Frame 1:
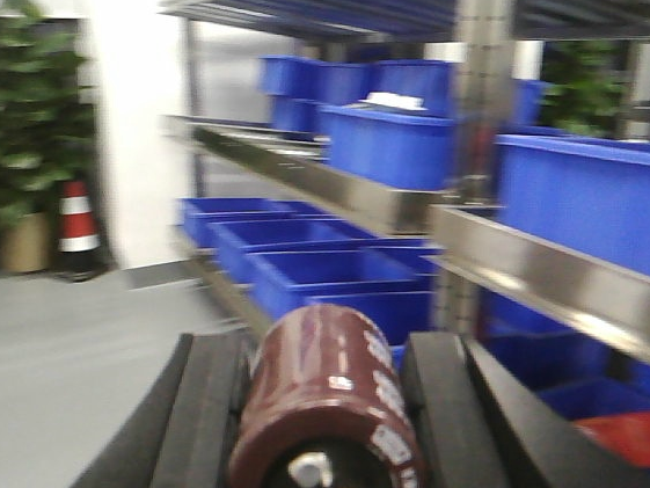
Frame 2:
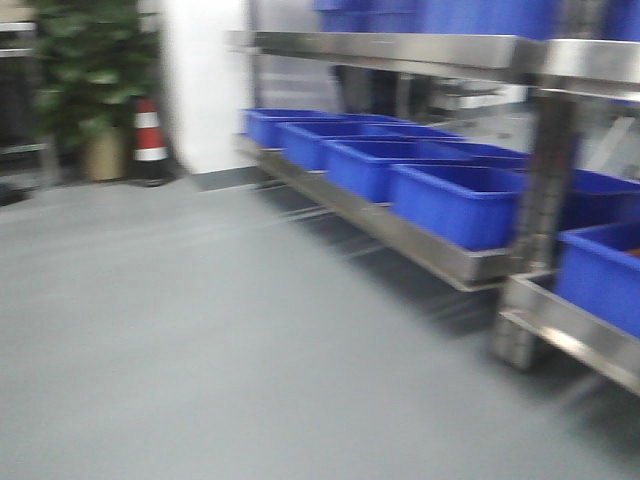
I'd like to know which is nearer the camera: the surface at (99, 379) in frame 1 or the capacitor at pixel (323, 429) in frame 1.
The capacitor at pixel (323, 429) in frame 1.
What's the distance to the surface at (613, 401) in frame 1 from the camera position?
1.4 metres.
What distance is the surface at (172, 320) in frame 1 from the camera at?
2.7 metres.
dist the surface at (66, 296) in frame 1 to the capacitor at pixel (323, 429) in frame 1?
3.2 metres.
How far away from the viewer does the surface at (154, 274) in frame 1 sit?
3.2 metres.
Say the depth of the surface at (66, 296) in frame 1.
3.0 metres.
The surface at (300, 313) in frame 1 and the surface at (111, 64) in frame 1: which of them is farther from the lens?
The surface at (111, 64) in frame 1.
